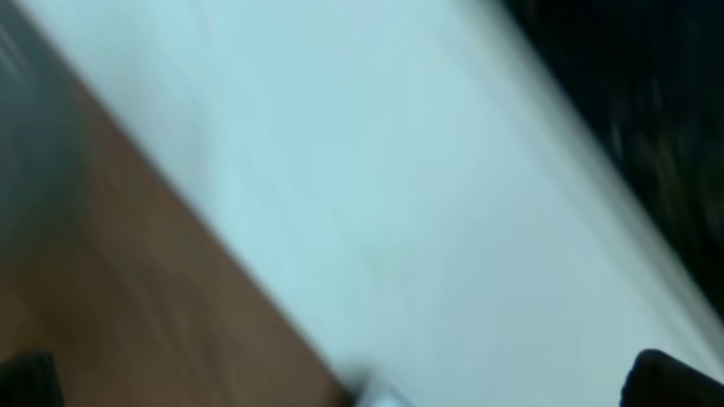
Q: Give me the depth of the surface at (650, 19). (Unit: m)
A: 0.473 meters
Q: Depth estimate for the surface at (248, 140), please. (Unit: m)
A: 0.567 meters
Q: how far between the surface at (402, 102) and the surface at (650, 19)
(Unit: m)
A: 0.208 meters
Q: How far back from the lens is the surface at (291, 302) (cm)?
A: 65.6 centimeters
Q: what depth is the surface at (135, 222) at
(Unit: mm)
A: 575 millimeters
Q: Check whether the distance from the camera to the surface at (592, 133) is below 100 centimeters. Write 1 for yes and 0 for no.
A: 1
